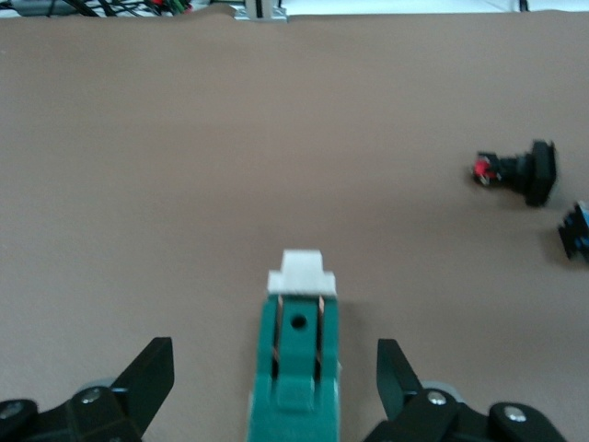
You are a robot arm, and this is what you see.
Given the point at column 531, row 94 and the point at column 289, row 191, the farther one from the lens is the point at column 531, row 94.
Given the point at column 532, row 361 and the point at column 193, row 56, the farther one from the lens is the point at column 193, row 56.
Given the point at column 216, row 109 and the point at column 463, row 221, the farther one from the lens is the point at column 216, row 109.
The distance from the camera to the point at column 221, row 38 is 51.7 cm.
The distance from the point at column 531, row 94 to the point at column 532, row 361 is 33.3 cm.
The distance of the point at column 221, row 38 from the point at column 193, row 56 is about 6.3 cm.
